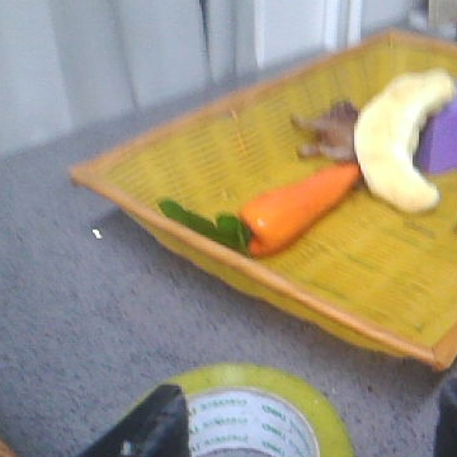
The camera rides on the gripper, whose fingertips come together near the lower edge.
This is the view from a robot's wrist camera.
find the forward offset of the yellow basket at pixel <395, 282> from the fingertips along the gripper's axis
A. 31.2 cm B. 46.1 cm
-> A. 31.2 cm
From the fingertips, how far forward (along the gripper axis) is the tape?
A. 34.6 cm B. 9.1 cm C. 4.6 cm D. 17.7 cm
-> D. 17.7 cm
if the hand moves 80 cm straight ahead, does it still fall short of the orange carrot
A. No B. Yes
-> A. No
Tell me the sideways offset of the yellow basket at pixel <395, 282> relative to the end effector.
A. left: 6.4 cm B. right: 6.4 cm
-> B. right: 6.4 cm
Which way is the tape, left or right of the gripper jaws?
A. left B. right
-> A. left
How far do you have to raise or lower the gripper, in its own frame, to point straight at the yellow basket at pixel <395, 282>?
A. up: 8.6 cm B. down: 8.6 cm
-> B. down: 8.6 cm
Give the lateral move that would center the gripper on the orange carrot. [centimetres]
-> Left: 1.7 cm
